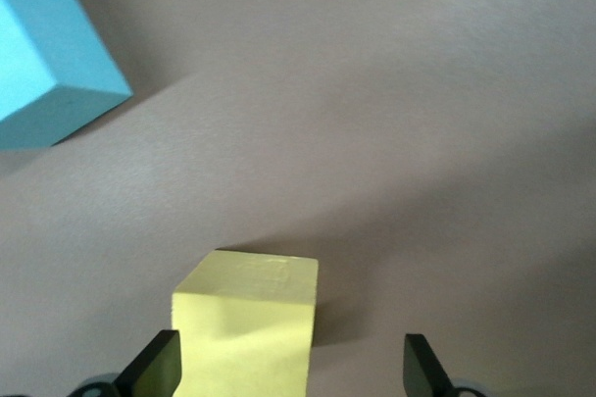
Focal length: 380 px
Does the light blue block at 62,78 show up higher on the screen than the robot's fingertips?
yes
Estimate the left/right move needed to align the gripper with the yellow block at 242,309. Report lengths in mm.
left 23
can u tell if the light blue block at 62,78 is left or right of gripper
left
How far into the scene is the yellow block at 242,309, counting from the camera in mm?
169
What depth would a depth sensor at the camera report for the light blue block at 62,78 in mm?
152
